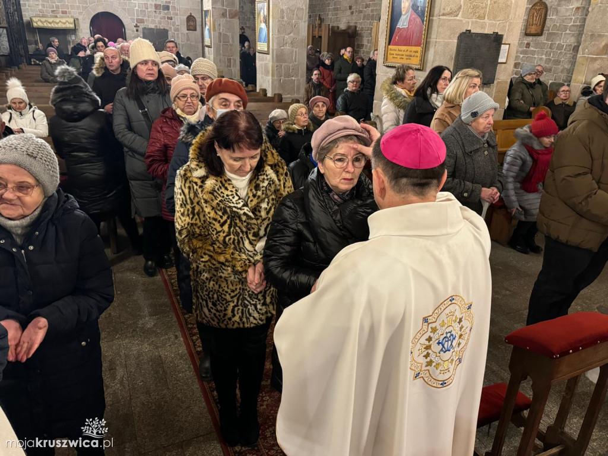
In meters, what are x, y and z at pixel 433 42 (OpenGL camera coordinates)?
(1.61, 2.31, -5.57)

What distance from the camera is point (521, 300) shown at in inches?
160

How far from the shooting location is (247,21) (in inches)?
758

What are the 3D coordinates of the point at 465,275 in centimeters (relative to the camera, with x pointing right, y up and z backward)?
(50, -15, -138)

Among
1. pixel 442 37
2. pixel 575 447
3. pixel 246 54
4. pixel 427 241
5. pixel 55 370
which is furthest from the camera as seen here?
pixel 246 54

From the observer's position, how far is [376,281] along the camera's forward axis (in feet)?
4.13

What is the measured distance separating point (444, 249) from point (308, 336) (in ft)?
1.60

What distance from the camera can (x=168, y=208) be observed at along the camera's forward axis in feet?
9.75

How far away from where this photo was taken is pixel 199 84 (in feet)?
14.3

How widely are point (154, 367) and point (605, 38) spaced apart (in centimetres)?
963

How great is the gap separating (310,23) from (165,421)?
17903 millimetres

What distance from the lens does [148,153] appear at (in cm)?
358

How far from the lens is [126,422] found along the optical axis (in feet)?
8.50

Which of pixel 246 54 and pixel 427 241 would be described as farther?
pixel 246 54

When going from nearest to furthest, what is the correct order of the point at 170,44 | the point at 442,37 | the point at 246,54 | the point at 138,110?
the point at 138,110, the point at 442,37, the point at 170,44, the point at 246,54

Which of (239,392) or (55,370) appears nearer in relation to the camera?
(55,370)

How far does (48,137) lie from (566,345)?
5.19 meters

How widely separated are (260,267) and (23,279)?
975 millimetres

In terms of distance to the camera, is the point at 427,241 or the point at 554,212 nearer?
the point at 427,241

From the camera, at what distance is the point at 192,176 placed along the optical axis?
214 centimetres

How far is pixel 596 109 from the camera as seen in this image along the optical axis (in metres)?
2.63

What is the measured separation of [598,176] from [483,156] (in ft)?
2.37

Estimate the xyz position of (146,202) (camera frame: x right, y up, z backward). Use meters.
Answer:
(-1.43, 0.23, -4.05)
